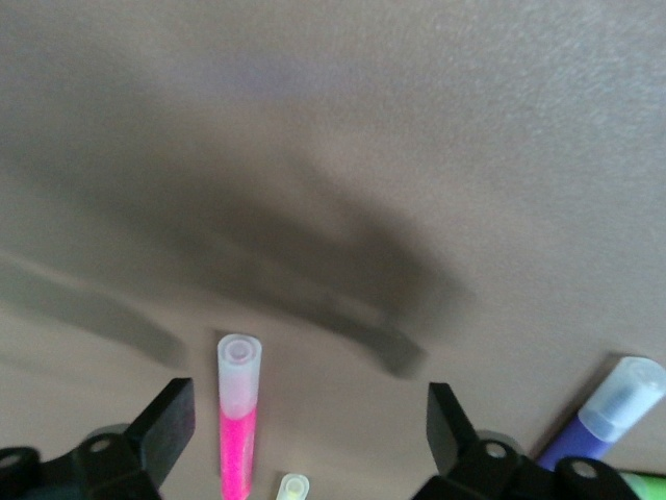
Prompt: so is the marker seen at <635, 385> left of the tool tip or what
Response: no

